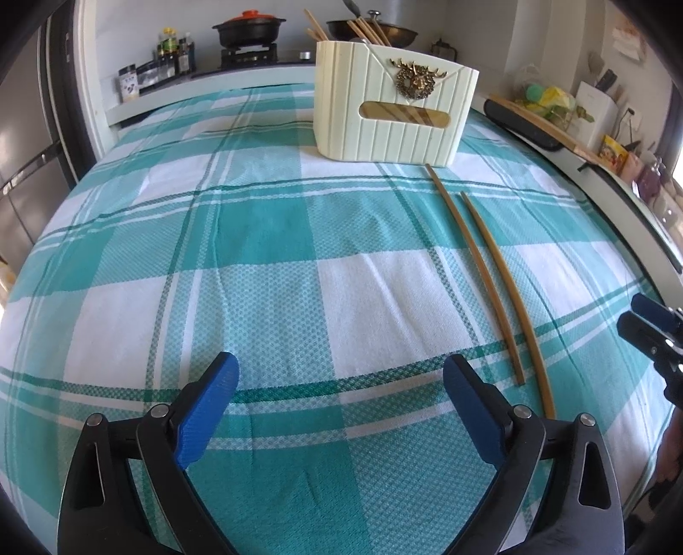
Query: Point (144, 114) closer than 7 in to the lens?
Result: No.
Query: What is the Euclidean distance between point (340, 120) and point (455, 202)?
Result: 5 in.
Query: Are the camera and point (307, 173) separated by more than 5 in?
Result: Yes.
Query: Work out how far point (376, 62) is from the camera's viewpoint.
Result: 7 in.
